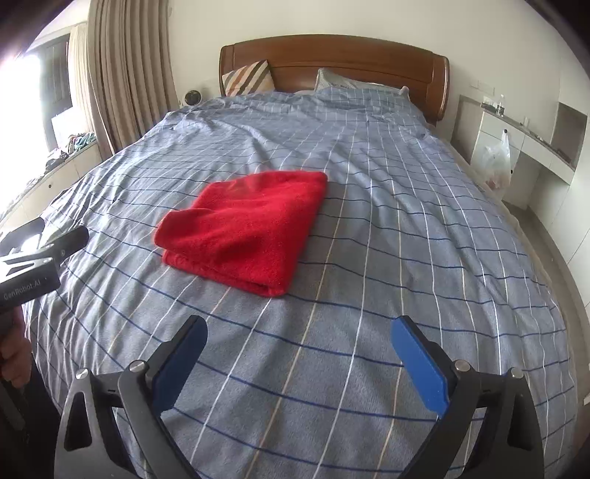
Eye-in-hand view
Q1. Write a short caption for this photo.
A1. A robot gripper reaches over a neatly made bed with a folded red cloth lying on it.

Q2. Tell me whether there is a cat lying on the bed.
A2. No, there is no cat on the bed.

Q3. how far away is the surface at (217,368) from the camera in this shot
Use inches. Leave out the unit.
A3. 7

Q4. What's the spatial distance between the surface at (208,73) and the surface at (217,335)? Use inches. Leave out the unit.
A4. 93

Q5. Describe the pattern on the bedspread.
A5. The bedspread has a checked pattern of crossing dark blue and pale lines on a grey-blue background.

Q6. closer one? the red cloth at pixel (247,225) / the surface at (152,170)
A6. red cloth at pixel (247,225)

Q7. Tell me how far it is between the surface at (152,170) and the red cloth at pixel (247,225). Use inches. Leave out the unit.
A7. 19

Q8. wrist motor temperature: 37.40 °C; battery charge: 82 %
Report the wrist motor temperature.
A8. The wrist motor temperature is 37.40 °C.

